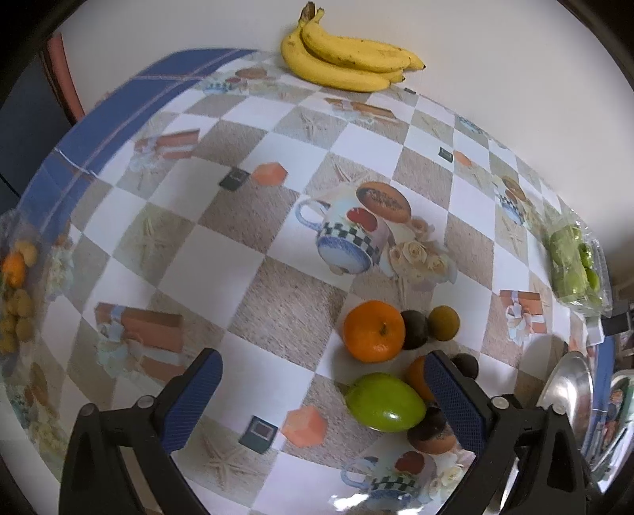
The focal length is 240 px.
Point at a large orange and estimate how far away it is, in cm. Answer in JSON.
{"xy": [375, 326], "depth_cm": 13.6}
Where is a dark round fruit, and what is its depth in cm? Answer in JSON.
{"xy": [417, 335], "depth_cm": 15.1}
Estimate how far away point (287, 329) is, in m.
0.16
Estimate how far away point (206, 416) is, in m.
0.13
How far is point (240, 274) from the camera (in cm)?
16.7
